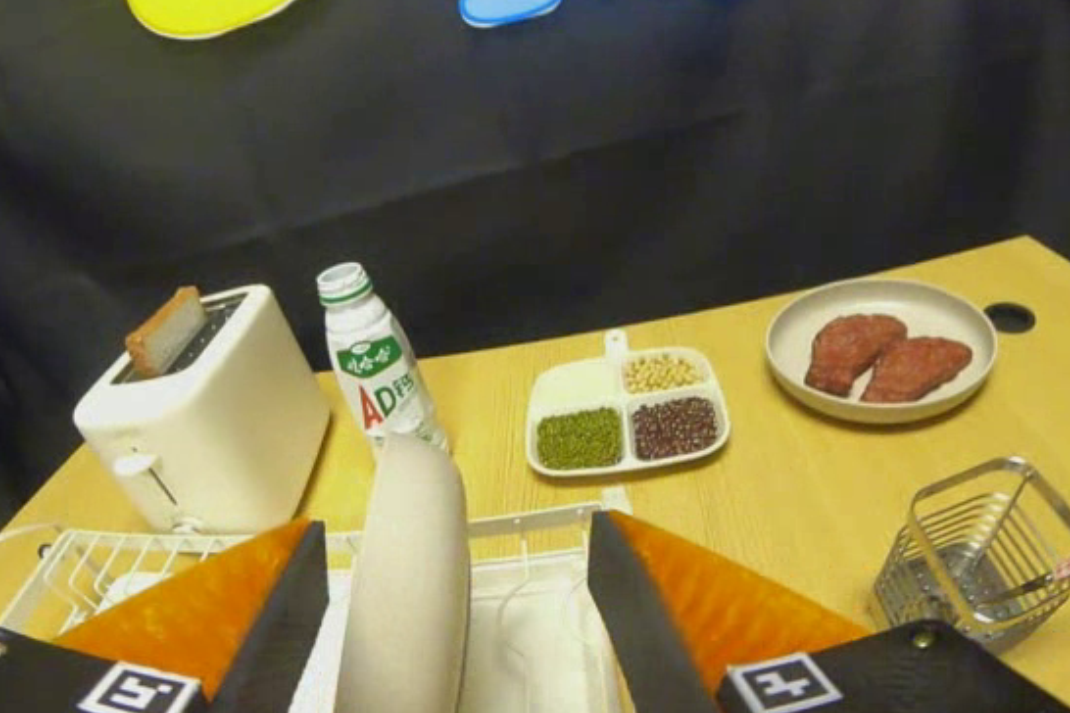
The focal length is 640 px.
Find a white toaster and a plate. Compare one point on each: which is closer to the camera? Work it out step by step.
White toaster: pixel (204, 431), depth ≈ 37.3 cm
Plate: pixel (579, 388), depth ≈ 48.2 cm
Comparison: 37.3 < 48.2
Closer to the camera: white toaster
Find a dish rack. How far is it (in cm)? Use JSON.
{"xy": [535, 682], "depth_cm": 24.9}
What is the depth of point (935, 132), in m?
0.636
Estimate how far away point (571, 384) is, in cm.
49.1
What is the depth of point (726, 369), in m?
0.469
